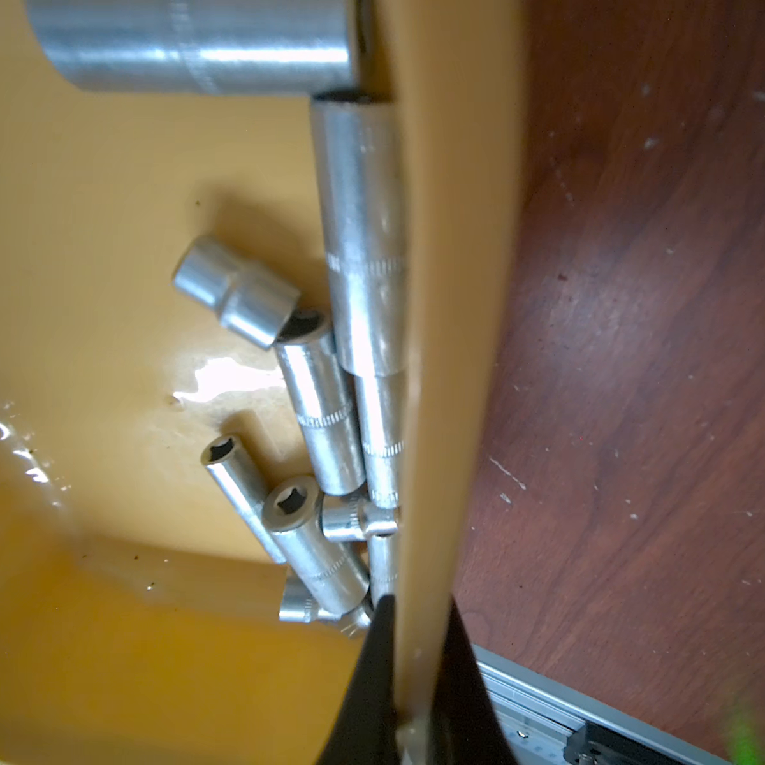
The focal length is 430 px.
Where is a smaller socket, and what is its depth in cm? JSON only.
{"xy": [229, 282], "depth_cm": 10.1}
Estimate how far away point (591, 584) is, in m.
0.19
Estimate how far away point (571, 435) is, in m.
0.14
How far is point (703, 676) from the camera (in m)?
0.20
